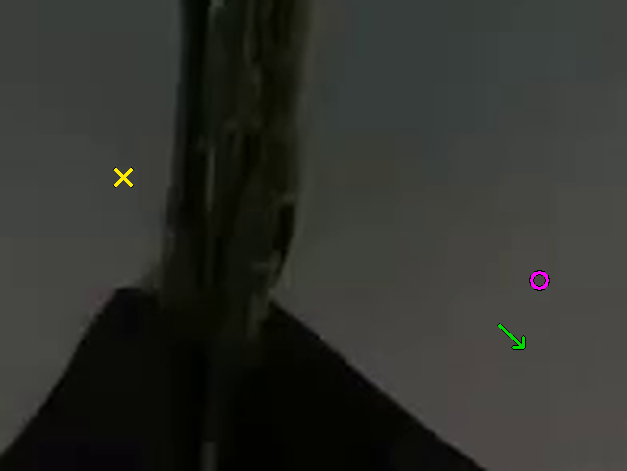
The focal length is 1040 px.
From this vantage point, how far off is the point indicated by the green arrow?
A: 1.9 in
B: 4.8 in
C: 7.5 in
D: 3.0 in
B
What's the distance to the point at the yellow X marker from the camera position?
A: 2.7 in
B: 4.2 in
B
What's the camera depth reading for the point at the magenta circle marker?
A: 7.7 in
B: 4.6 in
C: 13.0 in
B
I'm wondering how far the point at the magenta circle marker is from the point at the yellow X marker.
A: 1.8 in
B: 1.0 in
A
